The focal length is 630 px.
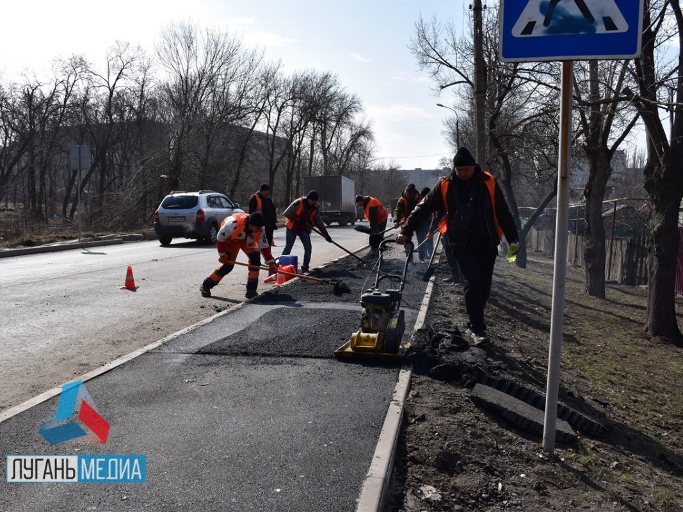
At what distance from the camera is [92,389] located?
4.66 meters

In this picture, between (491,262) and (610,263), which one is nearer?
(491,262)

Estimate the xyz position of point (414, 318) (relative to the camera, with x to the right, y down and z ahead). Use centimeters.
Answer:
(90, 77, 776)

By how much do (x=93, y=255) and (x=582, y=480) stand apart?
14.5m

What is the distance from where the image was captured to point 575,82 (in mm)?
11084

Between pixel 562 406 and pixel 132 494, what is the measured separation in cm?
326

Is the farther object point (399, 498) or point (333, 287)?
point (333, 287)

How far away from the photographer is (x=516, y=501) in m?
3.41

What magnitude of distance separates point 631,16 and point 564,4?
0.36m

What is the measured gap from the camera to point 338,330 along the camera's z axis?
267 inches

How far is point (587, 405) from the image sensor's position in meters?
5.67

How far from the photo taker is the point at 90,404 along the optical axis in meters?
4.32

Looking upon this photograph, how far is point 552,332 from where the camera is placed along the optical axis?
12.4 feet

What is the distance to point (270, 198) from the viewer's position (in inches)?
552

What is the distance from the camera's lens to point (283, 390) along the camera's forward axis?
4747mm

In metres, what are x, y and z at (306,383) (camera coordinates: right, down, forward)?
(-0.27, 1.01, 4.93)

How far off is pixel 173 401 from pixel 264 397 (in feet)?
2.12

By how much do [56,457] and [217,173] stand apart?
35.7 metres

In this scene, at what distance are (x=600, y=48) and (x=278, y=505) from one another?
297 cm

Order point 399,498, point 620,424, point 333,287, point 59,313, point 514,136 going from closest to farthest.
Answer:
1. point 399,498
2. point 620,424
3. point 59,313
4. point 333,287
5. point 514,136

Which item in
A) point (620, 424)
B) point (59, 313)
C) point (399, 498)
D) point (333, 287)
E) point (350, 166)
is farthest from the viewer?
point (350, 166)

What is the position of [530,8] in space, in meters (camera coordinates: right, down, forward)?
(1.08, -1.41, 3.59)

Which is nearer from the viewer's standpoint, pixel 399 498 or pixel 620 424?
pixel 399 498
